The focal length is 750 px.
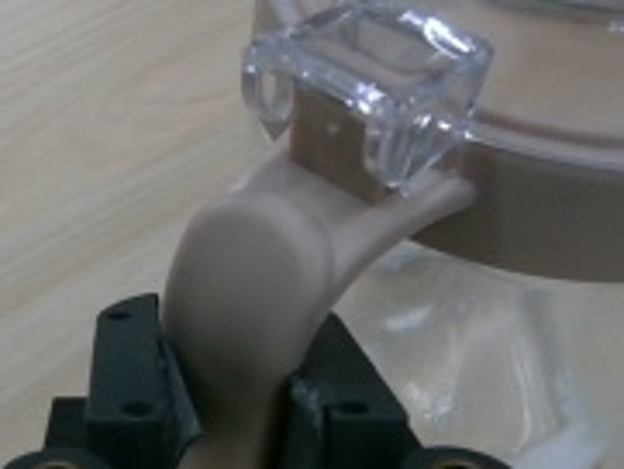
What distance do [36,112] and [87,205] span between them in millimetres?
48

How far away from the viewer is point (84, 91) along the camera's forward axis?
9.54 inches

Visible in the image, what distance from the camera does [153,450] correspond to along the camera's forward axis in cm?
7.2

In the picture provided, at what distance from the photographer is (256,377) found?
0.09 meters

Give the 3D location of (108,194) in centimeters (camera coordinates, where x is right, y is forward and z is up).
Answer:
(-5.8, 20.9, 1.2)

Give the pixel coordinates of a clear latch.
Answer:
[370, 84]

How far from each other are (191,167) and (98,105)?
43 mm

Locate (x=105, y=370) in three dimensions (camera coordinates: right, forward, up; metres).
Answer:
(-0.023, 0.080, -0.015)

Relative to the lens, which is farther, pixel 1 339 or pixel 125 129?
pixel 125 129

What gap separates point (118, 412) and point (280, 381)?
2.1 cm

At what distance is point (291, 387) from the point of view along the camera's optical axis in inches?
3.38

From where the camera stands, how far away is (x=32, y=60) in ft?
0.82

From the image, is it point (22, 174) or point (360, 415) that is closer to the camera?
point (360, 415)

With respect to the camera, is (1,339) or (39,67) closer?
(1,339)

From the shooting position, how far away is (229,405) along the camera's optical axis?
0.09m

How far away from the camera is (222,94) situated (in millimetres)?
248

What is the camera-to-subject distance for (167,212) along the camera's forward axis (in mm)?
207

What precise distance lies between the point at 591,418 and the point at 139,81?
166 mm
